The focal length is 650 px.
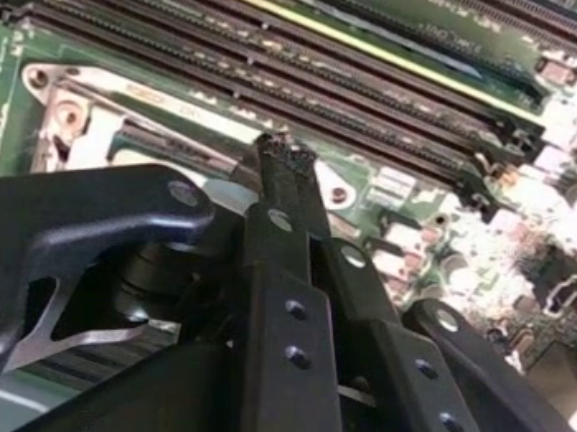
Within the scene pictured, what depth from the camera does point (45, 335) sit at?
95 millimetres

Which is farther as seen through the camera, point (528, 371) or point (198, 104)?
point (528, 371)

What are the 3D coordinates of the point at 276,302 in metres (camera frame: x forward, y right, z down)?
(0.092, -0.002, 0.012)

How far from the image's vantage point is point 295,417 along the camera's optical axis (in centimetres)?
7.3

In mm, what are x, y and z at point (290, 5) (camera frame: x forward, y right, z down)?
(144, 0, -46)

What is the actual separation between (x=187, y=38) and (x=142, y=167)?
0.229ft

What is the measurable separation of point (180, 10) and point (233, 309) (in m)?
0.103

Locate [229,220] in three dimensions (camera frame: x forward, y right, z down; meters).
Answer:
(0.121, -0.011, 0.001)

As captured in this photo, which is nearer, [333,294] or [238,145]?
[333,294]

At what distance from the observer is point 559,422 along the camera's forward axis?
10.7 centimetres

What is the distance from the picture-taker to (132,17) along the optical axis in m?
0.168

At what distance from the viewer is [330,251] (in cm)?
12.6

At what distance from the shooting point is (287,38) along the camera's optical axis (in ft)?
0.561

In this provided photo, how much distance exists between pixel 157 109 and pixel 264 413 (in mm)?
128

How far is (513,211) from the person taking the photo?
18.4 centimetres

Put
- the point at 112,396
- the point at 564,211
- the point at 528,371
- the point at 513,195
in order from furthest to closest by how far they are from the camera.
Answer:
the point at 528,371, the point at 564,211, the point at 513,195, the point at 112,396

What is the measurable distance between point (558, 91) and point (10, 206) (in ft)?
0.496

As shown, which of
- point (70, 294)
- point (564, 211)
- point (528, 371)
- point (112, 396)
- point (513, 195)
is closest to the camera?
point (112, 396)

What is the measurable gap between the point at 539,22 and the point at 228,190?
0.303ft

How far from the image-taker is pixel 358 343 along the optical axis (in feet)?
0.333

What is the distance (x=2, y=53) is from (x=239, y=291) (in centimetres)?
12.2

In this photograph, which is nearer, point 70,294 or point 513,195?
point 70,294

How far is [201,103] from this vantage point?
184mm
